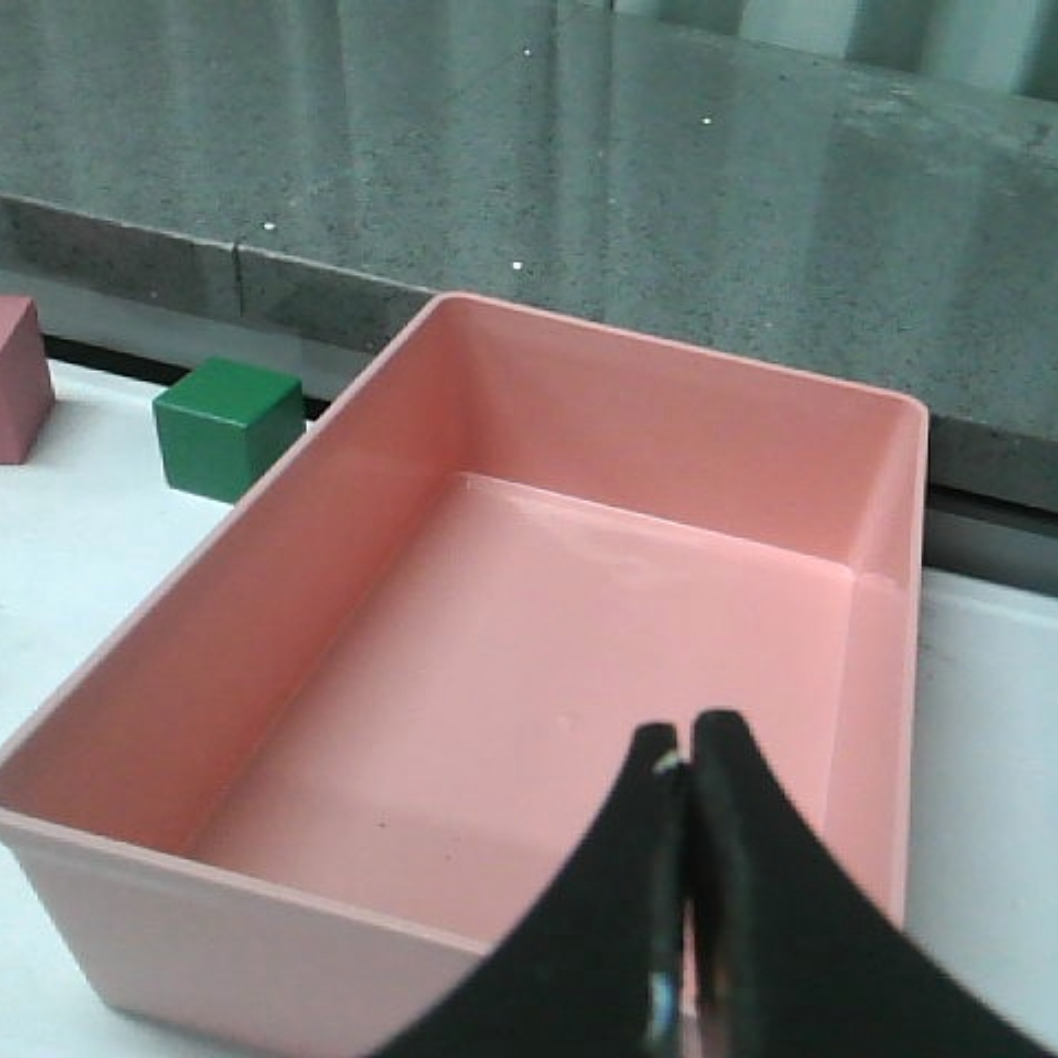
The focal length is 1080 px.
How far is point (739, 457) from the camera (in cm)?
52.7
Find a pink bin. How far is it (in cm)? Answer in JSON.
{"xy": [560, 530], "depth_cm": 53.9}
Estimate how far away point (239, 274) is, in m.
0.541
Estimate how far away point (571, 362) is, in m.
0.516
